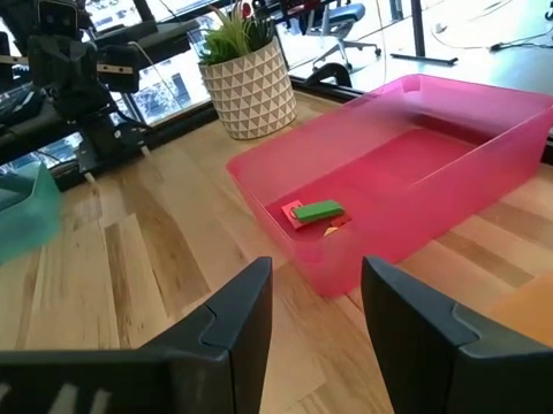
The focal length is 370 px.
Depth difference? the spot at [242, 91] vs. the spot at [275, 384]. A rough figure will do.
About 13 inches.
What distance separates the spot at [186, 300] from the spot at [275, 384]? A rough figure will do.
About 5 inches.
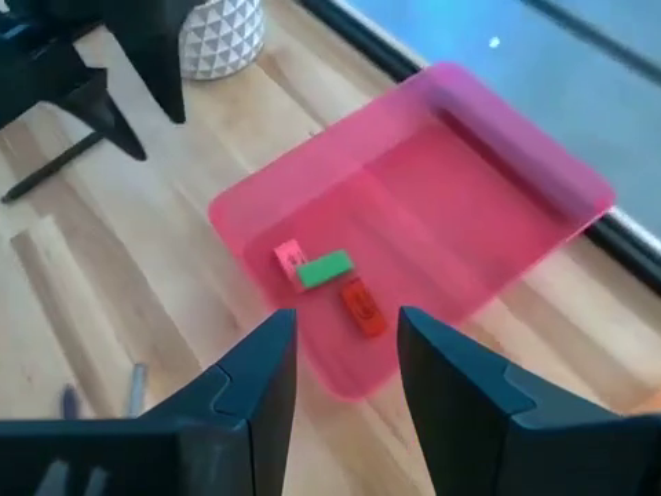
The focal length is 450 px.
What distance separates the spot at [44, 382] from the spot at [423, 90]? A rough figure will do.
About 17 inches.
